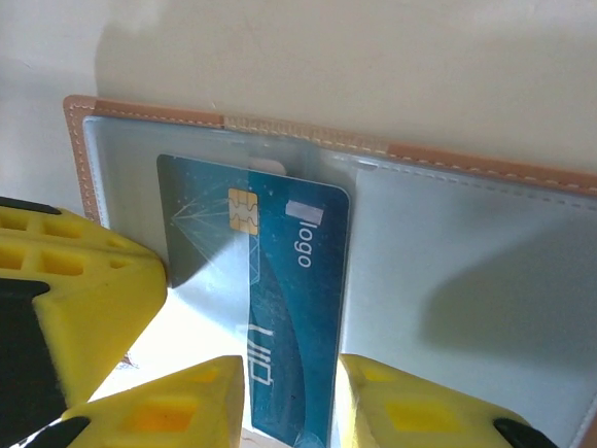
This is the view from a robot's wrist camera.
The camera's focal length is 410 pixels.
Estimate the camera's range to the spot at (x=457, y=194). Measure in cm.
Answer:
8.0 centimetres
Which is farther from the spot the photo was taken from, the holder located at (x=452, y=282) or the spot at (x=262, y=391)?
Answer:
The spot at (x=262, y=391)
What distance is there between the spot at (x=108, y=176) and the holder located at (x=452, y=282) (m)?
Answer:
0.104 metres
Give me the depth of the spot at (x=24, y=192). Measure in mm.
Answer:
164 millimetres
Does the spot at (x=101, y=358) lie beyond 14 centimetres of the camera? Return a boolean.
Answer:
False
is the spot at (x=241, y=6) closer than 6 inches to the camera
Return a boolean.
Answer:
True
